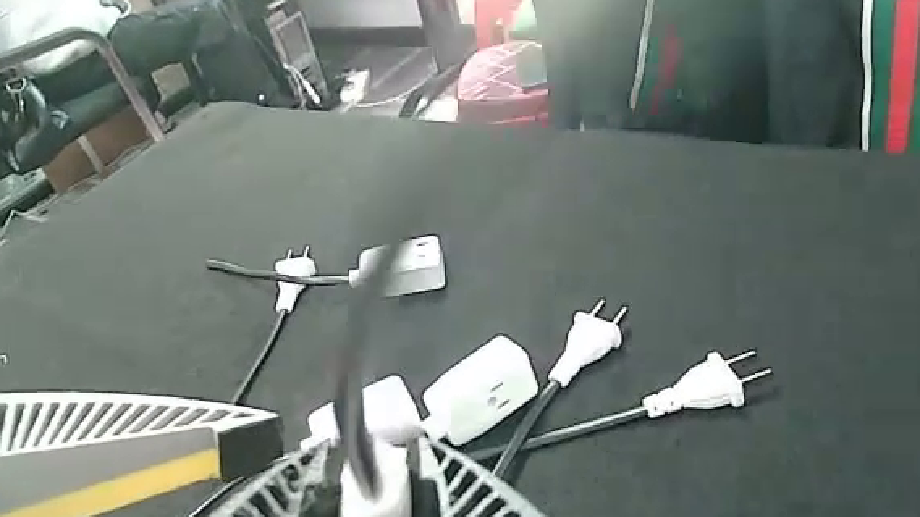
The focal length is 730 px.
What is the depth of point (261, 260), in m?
0.473
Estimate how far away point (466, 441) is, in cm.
32.4
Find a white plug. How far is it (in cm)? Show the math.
Pixel: (492, 383)
Endpoints: (427, 429), (527, 358)
Size in pixels = √((527 - 427)² + (429 - 358)²) = 123 px
Actual size ≈ 5.4 cm
Distance = focal length · actual size / size in pixels = 730 · 5.4 / 123 = 32.0 cm
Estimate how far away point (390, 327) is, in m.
0.393
